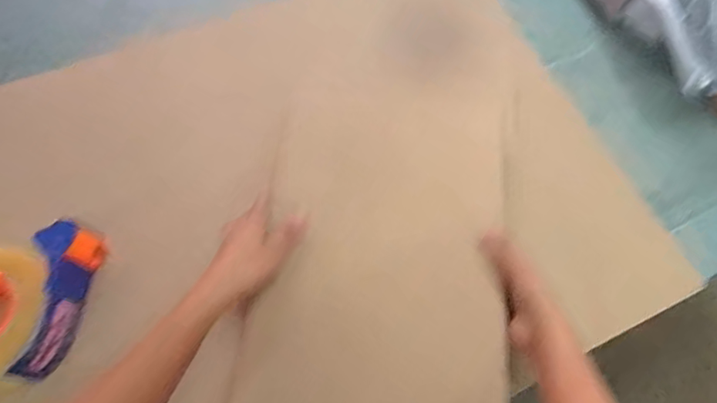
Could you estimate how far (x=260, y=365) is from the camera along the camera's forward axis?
0.513 m

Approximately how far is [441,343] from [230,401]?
20.7cm

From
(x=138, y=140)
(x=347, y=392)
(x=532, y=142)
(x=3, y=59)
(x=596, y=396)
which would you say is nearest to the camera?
(x=596, y=396)

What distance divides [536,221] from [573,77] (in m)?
0.242

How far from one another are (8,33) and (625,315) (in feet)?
3.028

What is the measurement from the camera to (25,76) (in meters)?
0.786

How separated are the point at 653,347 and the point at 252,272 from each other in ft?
3.991

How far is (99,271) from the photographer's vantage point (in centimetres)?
62.6

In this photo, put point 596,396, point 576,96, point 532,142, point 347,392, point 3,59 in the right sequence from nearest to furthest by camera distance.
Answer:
point 596,396
point 347,392
point 532,142
point 576,96
point 3,59

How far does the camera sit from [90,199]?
67.6 cm

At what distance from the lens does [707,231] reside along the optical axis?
1.795 ft

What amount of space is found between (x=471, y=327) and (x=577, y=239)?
0.160m

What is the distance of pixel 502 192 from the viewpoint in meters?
0.555

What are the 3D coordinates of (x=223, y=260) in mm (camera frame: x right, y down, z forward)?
(-125, 55, 508)

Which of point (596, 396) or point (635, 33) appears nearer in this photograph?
point (596, 396)

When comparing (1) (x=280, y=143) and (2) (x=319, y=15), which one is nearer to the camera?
(1) (x=280, y=143)

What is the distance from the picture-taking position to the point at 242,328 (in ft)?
1.722

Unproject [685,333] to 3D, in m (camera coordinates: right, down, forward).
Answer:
(0.930, 0.376, 1.346)

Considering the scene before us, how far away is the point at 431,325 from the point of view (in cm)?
52.0

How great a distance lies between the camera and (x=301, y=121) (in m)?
0.598

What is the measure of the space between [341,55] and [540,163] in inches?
10.67

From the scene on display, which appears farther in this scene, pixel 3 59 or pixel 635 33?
pixel 3 59

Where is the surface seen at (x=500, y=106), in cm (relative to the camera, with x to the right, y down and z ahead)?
(17.3, -11.4, 58.5)
